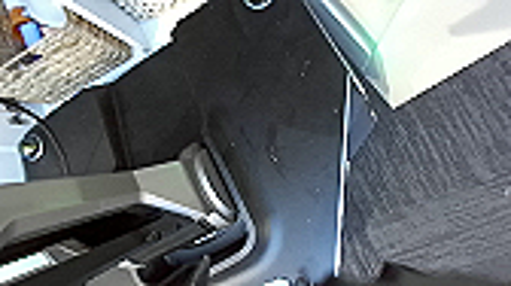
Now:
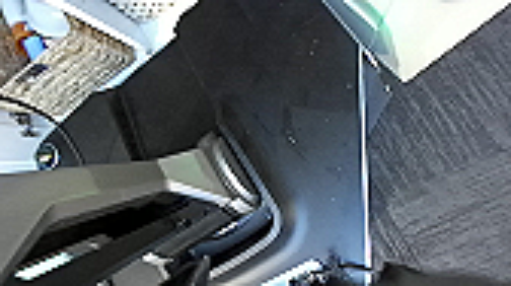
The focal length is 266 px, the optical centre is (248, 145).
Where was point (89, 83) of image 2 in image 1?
[84, 75]
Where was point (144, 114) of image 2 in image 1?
[133, 114]
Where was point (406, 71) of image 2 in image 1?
[394, 98]
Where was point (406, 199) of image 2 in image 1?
[384, 221]
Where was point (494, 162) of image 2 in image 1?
[471, 194]
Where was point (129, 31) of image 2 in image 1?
[127, 29]
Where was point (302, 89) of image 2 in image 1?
[290, 109]
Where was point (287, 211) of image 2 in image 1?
[263, 228]
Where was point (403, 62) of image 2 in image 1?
[393, 88]
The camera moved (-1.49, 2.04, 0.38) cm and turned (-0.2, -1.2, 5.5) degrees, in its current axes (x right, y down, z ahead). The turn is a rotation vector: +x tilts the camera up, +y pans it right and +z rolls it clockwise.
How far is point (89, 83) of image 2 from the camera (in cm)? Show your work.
Same point in image 1: (84, 75)
Lens distortion: small
Corrected for the turn = (84, 75) rotated by (0.2, 1.2, -5.5) degrees = (86, 91)
Disparity in y = 91 − 83 = 8 px, too small to triangulate
Depth by eye ≈ 69.8 cm
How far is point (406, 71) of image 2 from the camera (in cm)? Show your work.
Same point in image 1: (394, 98)
Lens distortion: small
Corrected for the turn = (394, 98) rotated by (0.2, 1.2, -5.5) degrees = (396, 82)
Disparity in y = 82 − 71 = 11 px
Pixels from centre = 82 − 145 = -63 px
Depth = (focal length × move down − pixels from centre × move ahead) / disparity = (266 × 2.04 − (-63) × 0.38) / 11 = (542.64 − (-23.94)) / 11 = 566.58 / 11 = 51.5 cm
